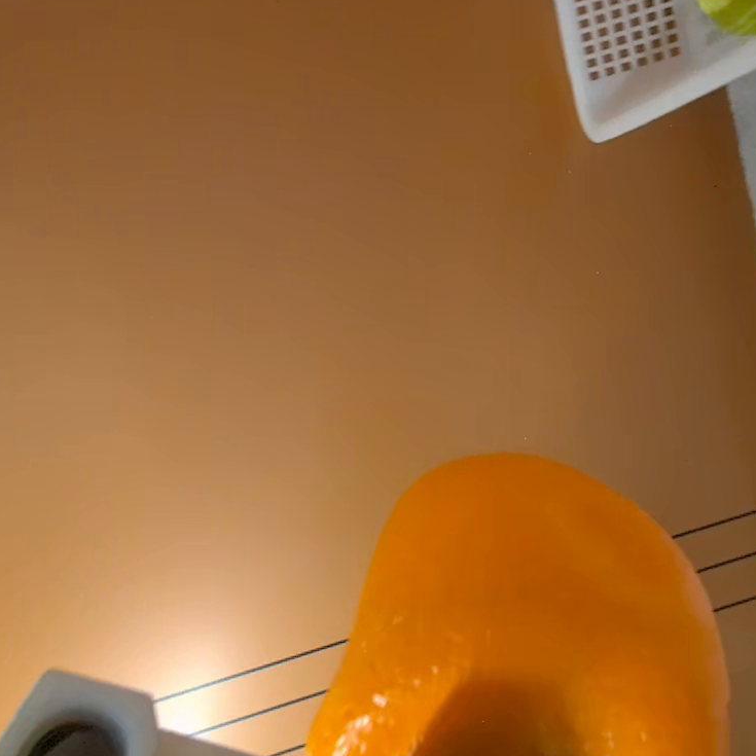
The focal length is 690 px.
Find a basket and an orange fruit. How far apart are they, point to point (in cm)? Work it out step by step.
Basket: pixel (649, 52), depth ≈ 59.9 cm
Orange fruit: pixel (532, 670), depth ≈ 9.5 cm
Offset across the image ≈ 34.0 cm
Depth offset = 59.9 - 9.5 = 50.4 cm
Total distance = √(offset across the image² + depth offset²) = √(34.0² + 50.4²) = 60.8 cm
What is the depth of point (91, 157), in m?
0.58
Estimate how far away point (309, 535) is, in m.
0.60
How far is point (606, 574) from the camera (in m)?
0.10
